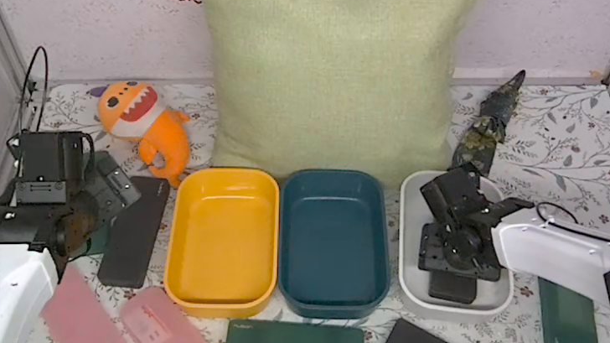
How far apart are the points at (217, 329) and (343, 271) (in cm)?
20.9
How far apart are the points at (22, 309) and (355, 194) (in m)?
0.597
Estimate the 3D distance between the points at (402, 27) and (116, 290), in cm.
58.5
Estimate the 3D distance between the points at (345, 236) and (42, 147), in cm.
53.4
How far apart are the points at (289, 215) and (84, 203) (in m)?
0.405
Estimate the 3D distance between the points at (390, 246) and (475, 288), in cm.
14.0
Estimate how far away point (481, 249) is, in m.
0.708
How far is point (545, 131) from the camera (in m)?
1.165
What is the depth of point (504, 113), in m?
1.144
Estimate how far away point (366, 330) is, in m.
0.917
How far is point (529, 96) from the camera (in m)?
1.224
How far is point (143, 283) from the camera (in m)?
0.966
